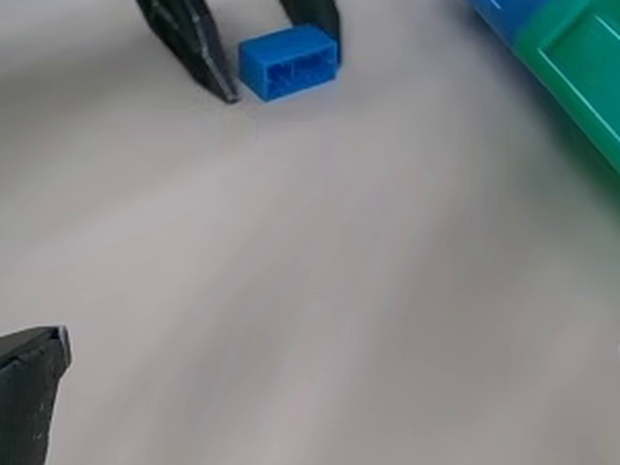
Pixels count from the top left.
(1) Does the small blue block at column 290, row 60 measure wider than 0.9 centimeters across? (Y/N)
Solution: Y
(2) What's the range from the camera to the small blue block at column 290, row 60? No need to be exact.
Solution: 29 centimeters
